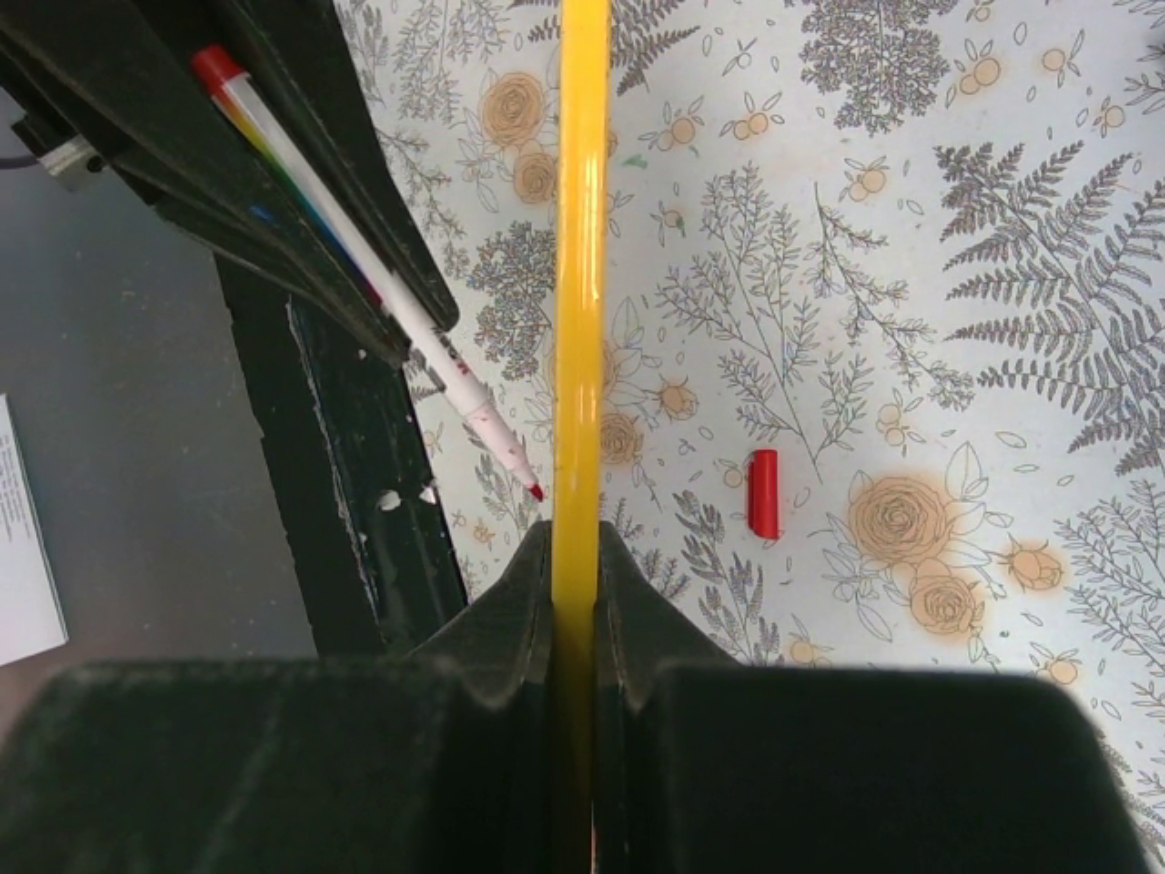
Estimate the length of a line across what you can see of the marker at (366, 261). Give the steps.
Physical size ≈ 12.7 cm
Opposite edges: (202, 51), (536, 479)
Size in pixels = √((536 - 202)² + (479 - 51)²) = 543 px
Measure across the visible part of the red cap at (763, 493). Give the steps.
Physical size ≈ 4.1 cm
Opposite edges: (763, 450), (763, 538)
Size in pixels = 538 - 450 = 88 px
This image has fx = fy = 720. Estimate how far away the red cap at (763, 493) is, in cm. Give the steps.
Depth = focal length × physical size / size in pixels = 720 × 4.1 / 88 = 33.5 cm
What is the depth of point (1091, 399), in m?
0.29
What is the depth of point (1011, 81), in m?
0.30
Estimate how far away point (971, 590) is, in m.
0.31
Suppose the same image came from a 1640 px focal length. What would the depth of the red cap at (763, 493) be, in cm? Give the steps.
Depth = focal length × physical size / size in pixels = 1640 × 4.1 / 88 = 76.4 cm
